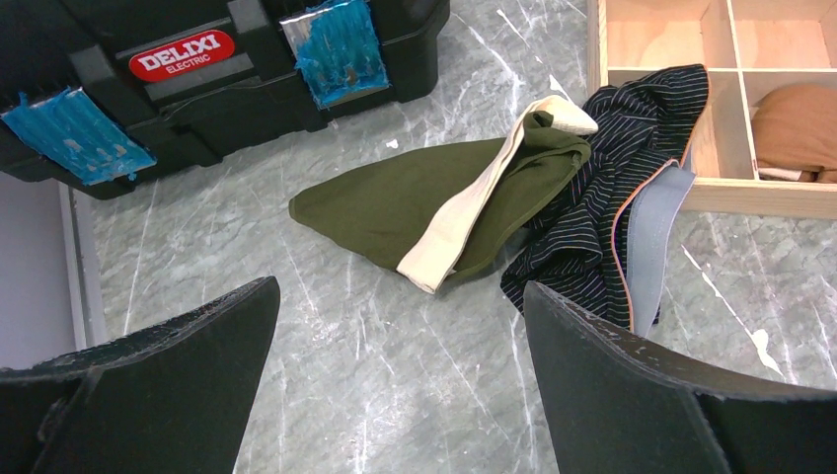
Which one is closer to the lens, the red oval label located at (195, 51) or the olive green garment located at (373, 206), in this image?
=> red oval label
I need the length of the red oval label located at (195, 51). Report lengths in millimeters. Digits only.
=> 79
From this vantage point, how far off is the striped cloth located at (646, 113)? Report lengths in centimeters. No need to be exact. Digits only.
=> 34
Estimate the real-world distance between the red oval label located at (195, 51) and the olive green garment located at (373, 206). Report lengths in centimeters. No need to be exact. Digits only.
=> 18
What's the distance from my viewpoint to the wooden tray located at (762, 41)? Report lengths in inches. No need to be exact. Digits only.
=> 17
